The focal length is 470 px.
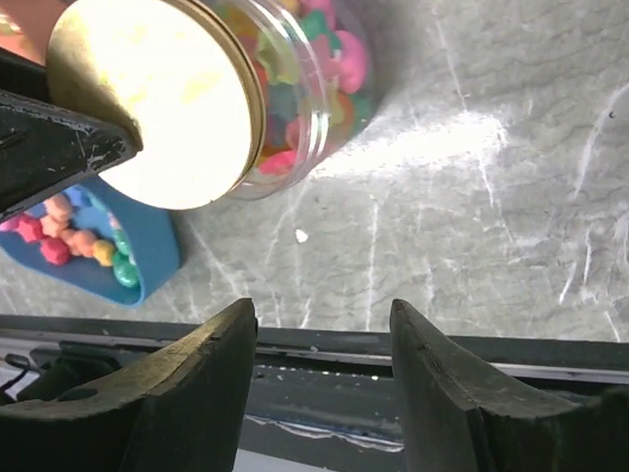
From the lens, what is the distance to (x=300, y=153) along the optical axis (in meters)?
0.198

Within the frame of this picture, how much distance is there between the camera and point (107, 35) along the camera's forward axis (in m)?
0.164

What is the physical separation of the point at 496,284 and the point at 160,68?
180 mm

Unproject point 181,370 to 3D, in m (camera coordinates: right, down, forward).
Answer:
(-0.025, 0.026, 0.090)

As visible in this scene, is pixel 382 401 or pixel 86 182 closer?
pixel 86 182

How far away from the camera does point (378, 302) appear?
28.1 cm

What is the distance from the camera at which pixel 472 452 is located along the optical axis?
59 mm

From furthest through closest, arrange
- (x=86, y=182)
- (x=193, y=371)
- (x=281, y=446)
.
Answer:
(x=281, y=446), (x=86, y=182), (x=193, y=371)

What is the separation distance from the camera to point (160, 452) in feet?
0.235

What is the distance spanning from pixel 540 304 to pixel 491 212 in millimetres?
55

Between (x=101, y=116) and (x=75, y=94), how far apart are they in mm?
12

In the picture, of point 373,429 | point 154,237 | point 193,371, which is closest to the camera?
point 193,371

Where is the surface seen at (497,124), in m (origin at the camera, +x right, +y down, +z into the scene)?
(0.077, -0.047, 0.195)

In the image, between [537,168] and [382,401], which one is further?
[382,401]

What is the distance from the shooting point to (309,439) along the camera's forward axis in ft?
1.283

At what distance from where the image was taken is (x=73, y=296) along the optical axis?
0.498m

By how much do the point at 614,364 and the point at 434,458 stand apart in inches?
7.55

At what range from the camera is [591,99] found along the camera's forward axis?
0.173m

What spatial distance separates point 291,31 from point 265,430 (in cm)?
35.8

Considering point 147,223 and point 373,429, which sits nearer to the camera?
point 147,223

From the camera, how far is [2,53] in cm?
19.0

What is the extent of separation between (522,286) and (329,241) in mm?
109

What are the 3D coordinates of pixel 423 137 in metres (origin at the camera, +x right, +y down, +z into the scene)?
(0.050, -0.045, 0.215)
